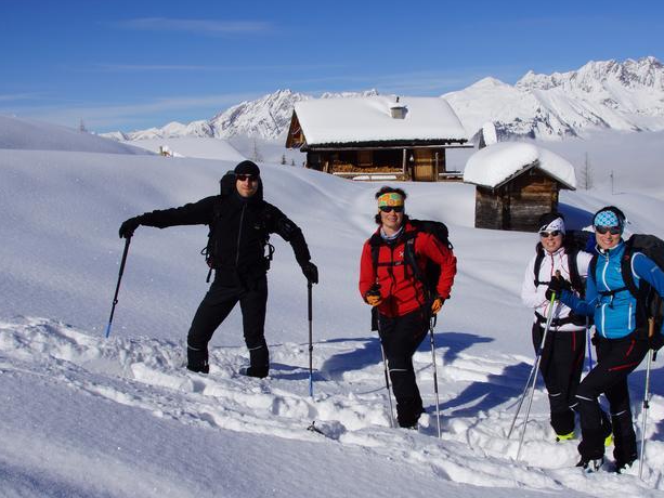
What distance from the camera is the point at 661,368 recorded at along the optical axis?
343 inches

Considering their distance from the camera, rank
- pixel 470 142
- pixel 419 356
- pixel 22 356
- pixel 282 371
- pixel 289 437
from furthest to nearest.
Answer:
pixel 470 142
pixel 419 356
pixel 282 371
pixel 22 356
pixel 289 437

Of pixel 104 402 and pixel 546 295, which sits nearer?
pixel 104 402

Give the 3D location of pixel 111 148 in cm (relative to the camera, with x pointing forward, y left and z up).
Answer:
(3251, 1052, 479)

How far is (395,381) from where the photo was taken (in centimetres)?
525

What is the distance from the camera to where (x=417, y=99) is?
43.2m

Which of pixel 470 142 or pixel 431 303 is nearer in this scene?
pixel 431 303

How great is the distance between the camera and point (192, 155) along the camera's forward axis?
6103 cm

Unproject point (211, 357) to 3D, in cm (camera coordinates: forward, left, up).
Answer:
(655, 117, -106)

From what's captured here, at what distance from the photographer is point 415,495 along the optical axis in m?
3.65

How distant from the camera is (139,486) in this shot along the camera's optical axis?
3291 mm

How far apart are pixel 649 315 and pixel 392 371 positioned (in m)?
1.99

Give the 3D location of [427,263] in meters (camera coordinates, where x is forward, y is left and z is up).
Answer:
(5.48, -0.80, -0.12)

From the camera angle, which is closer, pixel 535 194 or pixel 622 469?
pixel 622 469

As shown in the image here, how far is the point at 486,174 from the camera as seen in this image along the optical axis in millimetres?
26189

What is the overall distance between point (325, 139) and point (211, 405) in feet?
112

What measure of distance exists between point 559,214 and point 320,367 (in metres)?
3.04

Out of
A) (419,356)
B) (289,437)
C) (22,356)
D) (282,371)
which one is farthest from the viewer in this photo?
(419,356)

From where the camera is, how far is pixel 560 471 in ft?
14.6

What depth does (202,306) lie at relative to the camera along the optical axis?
6.03 metres

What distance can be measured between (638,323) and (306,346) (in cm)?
396

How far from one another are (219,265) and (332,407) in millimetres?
1659

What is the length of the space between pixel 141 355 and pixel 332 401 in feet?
6.02
